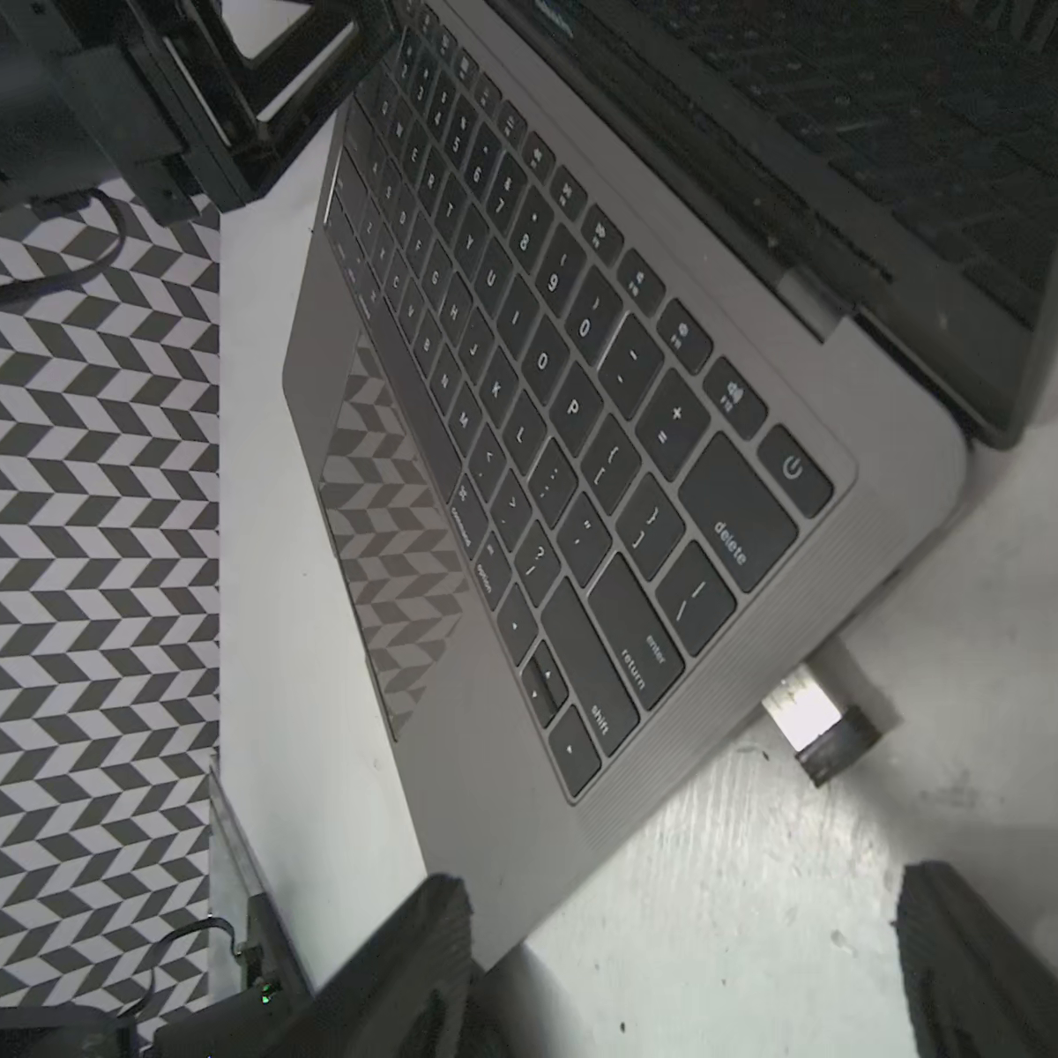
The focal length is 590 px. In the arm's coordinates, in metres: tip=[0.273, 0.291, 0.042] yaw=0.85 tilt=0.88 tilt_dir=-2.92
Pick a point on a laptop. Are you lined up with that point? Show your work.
Laptop: pixel (895, 476)
Spot straight below the gripper: (742, 815)
Offset right in the picture ≈ 0.033 m
Offset up in the picture ≈ 0.061 m
Picture right, in the arm's axes = (cos(yaw), sin(yaw)) = (cos(0.85), sin(0.85)) = (0.660, 0.751)
Picture up, in the arm's axes = (-sin(yaw), cos(yaw)) = (-0.751, 0.660)
Move = offset right × picture right + offset up × picture up = 0.033 × (0.660, 0.751) + 0.061 × (-0.751, 0.660) = (-0.024, 0.065) m
Target = tip + move = (0.273, 0.291) + (-0.024, 0.065) = (0.249, 0.356) m
Length of the move = √((-0.024)² + 0.065²) = 0.069 m
Lined up (within 0.02 m)? 0.069 ≥ 0.02, so no
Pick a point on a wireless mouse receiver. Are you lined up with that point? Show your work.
Wireless mouse receiver: pixel (826, 718)
Spot straight below the gripper: (742, 815)
Offset right in the picture ≈ 0.018 m
Offset up in the picture ≈ 0.023 m
Picture right, in the arm's axes = (cos(yaw), sin(yaw)) = (cos(0.85), sin(0.85)) = (0.660, 0.751)
Picture up, in the arm's axes = (-sin(yaw), cos(yaw)) = (-0.751, 0.660)
Move = offset right × picture right + offset up × picture up = 0.018 × (0.660, 0.751) + 0.023 × (-0.751, 0.660) = (-0.005, 0.029) m
Target = tip + move = (0.273, 0.291) + (-0.005, 0.029) = (0.268, 0.320) m
Length of the move = √((-0.005)² + 0.029²) = 0.029 m
Lined up (within 0.02 m)? 0.029 ≥ 0.02, so no
